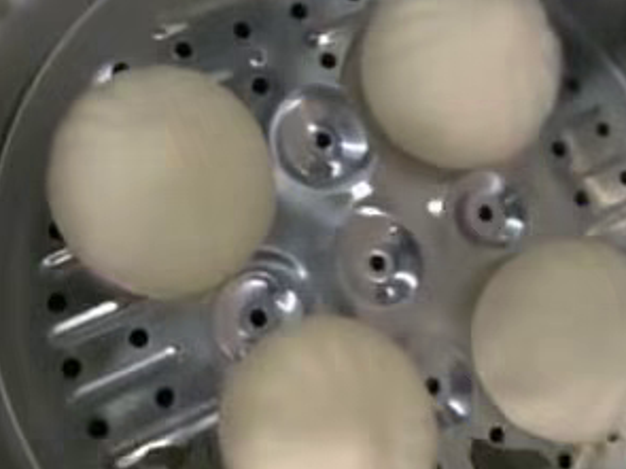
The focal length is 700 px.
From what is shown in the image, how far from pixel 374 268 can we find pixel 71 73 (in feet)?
0.437

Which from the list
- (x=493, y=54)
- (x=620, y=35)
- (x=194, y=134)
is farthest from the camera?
(x=620, y=35)

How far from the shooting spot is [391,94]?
10.45 inches

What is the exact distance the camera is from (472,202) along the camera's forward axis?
0.279 m

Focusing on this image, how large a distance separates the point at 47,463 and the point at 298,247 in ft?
0.385

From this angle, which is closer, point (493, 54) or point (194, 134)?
point (194, 134)

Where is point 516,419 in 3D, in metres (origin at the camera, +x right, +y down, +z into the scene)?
(0.076, 0.069, 0.255)

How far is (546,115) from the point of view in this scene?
0.895 ft

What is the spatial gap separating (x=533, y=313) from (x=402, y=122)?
8.6cm

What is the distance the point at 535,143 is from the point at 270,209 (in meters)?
0.120

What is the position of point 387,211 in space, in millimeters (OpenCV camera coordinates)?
(29, -9, 273)

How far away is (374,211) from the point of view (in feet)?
0.893

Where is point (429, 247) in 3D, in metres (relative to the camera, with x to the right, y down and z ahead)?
(0.046, 0.005, 0.273)

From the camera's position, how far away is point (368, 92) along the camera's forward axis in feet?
0.903

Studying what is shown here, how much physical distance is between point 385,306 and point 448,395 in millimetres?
42

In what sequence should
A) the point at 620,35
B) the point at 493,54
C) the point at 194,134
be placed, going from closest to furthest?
the point at 194,134 < the point at 493,54 < the point at 620,35

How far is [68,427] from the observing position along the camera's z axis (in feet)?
0.766

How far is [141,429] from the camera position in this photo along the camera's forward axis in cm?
24.1

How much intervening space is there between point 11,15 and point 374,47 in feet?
0.421

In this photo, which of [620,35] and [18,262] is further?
[620,35]

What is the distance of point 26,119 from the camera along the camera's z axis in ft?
0.804

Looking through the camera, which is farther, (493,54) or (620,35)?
(620,35)

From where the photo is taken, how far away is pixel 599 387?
232 mm
